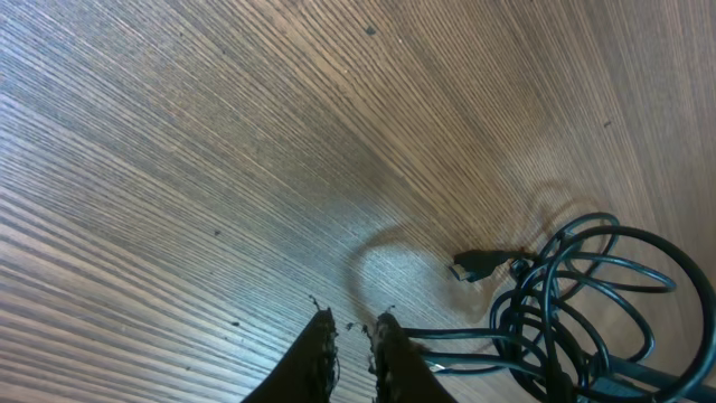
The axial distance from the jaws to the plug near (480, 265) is 162 millimeters.
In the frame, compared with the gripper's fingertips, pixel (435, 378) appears lower.
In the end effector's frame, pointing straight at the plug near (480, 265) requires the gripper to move down.
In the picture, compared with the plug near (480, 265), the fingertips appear lower.
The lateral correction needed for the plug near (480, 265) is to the right.
